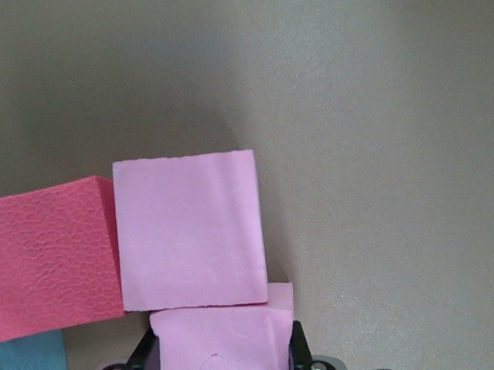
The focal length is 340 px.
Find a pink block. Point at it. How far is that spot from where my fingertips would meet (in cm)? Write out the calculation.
Where the fingertips would meet: at (226, 336), depth ≈ 16.4 cm
Pink block: at (46, 242), depth ≈ 14.2 cm
Forward = object depth - fingertip depth = 14.2 - 16.4 = -2.2 cm
Right of the fingertips ≈ -7.4 cm
Down from the fingertips ≈ -4.7 cm
Distance = √(forward² + right² + down²) = √((-2.2)² + (-7.4)² + (-4.7)²) = 9.0 cm
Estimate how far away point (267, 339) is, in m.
0.132
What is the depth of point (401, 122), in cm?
19.6
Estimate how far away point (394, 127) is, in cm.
19.6
